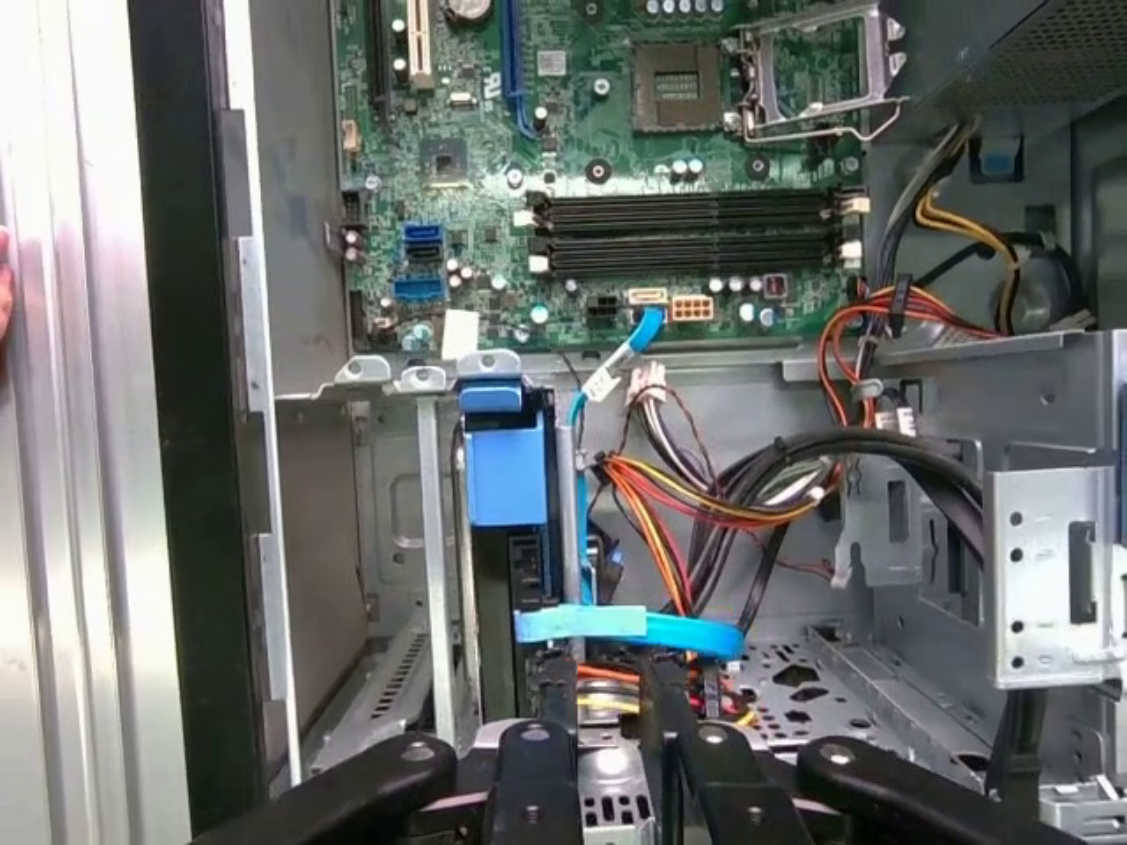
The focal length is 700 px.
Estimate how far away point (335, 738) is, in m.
0.228
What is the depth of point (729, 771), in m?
0.100
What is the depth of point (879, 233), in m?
0.337
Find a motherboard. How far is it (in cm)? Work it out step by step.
Position in the image: (557, 171)
Opposite edges: (342, 178), (863, 178)
Apparent size = 863 - 342 = 521 px
Real size ≈ 24.7 cm
Distance = focal length × real size / apparent size = 700 × 24.7 / 521 = 33.2 cm
